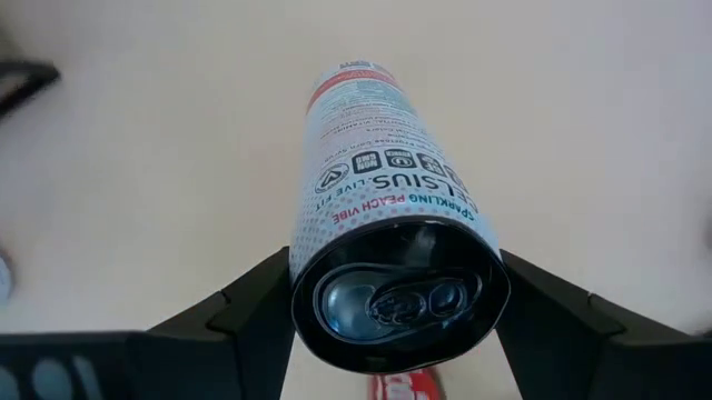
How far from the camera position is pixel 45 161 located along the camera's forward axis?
26.8cm

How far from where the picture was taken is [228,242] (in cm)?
26.1

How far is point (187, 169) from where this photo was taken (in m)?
0.254

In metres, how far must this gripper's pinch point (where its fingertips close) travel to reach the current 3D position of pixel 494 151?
0.160

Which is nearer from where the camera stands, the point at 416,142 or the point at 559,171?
the point at 416,142

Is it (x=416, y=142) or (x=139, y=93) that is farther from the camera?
(x=139, y=93)

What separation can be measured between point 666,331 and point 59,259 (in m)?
0.365

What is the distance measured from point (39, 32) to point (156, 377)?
311 mm

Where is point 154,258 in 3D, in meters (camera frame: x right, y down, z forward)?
(-0.153, 0.041, 0.267)

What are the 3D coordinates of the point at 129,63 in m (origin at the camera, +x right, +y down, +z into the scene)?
(-0.160, -0.096, 0.248)

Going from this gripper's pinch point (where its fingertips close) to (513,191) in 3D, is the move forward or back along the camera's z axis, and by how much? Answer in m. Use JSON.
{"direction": "forward", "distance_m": 0.134}

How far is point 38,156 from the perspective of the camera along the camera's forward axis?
26.7 centimetres

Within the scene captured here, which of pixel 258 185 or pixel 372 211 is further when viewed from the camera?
pixel 258 185

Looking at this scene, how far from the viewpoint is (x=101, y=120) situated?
0.258m

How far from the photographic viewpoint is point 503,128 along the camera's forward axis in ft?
0.773

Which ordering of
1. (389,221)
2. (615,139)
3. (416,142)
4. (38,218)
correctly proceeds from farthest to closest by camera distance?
(38,218) > (615,139) > (416,142) > (389,221)

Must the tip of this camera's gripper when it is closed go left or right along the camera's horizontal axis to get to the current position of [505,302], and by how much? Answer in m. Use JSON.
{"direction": "right", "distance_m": 0.025}

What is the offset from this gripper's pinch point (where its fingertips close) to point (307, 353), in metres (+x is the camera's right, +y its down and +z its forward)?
(-0.051, 0.097, 0.166)

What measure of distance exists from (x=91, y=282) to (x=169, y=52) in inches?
7.27

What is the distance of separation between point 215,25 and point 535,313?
0.835 feet

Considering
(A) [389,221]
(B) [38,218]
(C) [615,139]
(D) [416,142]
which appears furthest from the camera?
(B) [38,218]

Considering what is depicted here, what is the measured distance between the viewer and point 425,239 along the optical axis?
7.8cm

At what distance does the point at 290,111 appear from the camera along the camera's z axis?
0.245 m

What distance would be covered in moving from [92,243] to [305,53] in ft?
0.707

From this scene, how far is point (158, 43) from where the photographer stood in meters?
0.244

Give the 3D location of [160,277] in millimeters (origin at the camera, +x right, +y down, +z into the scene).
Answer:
(-150, 56, 269)

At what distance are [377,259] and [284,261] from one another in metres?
0.027
